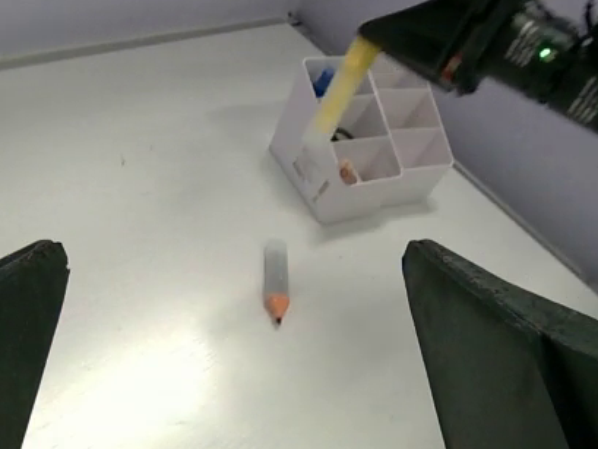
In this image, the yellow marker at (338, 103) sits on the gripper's right.
